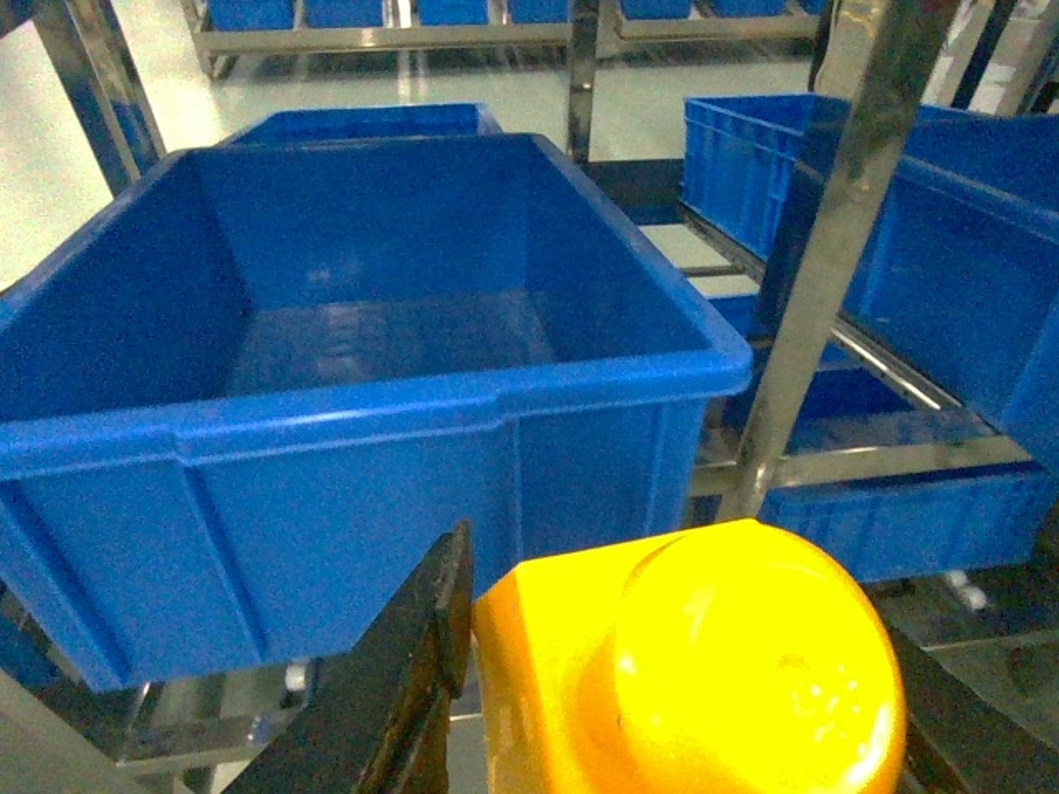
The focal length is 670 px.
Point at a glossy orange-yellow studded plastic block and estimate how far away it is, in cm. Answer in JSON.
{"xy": [705, 670], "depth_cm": 5.9}
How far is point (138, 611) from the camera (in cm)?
31.5
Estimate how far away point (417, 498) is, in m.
0.297
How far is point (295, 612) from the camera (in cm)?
33.4
